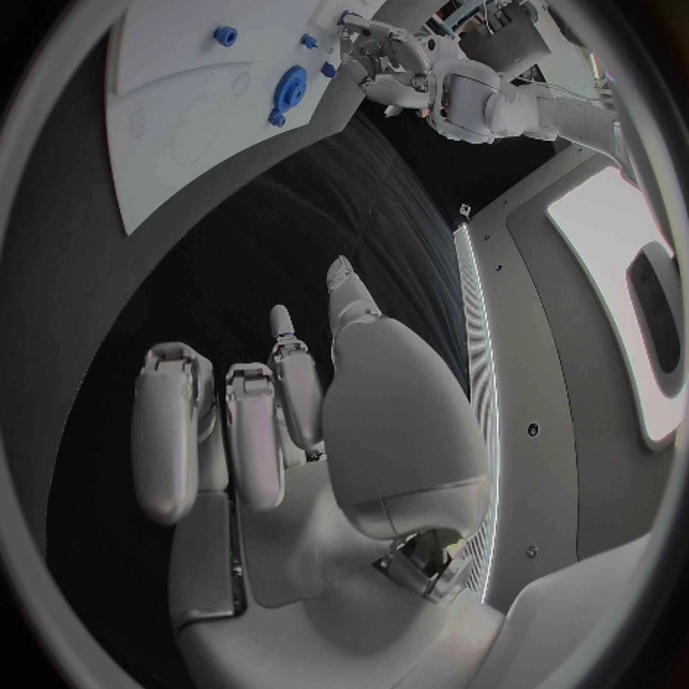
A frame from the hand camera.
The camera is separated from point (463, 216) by 267 centimetres.
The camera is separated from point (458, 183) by 240 centimetres.
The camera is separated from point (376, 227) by 108 centimetres.
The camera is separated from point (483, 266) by 202 centimetres.
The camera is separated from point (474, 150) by 202 centimetres.
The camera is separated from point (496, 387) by 128 centimetres.
